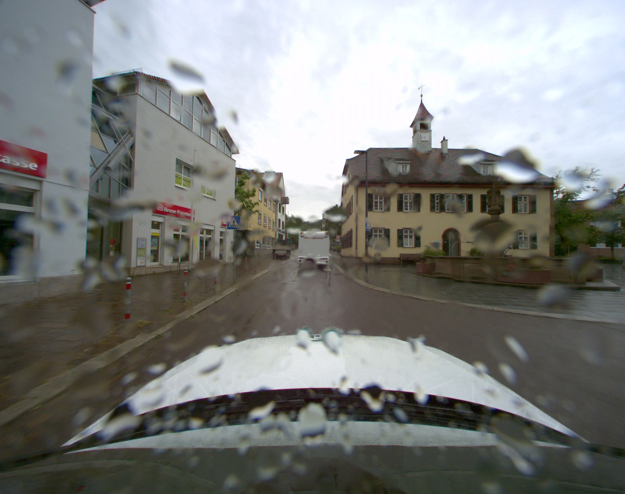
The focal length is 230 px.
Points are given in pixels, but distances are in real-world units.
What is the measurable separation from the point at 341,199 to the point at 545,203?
65.4ft

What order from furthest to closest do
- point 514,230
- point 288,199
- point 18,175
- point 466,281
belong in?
1. point 288,199
2. point 514,230
3. point 466,281
4. point 18,175

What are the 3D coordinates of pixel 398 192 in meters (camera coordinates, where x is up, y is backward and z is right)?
(4.58, -20.48, 7.19)

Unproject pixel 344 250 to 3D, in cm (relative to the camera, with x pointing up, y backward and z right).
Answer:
(-62, -2762, 330)

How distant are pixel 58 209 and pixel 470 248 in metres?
24.7

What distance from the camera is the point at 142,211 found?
1151 cm

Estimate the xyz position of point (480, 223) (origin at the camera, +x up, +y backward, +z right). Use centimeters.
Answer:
(192, -2024, 1416)

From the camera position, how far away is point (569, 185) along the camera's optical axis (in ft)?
85.8

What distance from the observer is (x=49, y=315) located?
6.44 m

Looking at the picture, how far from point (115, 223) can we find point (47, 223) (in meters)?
5.49

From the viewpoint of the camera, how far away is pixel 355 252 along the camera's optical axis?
66.8 ft

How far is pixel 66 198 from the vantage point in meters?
6.79

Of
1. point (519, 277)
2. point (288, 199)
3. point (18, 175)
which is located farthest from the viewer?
point (288, 199)

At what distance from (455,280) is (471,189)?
1442 cm

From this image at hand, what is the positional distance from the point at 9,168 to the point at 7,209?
0.99 meters

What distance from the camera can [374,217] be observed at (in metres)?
20.5

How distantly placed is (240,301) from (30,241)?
592cm

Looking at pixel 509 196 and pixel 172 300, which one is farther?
pixel 509 196

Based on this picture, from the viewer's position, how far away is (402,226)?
20.4 meters

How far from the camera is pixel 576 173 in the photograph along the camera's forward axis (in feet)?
84.7

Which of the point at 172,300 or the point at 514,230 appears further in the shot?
the point at 514,230

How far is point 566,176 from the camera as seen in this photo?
2604cm
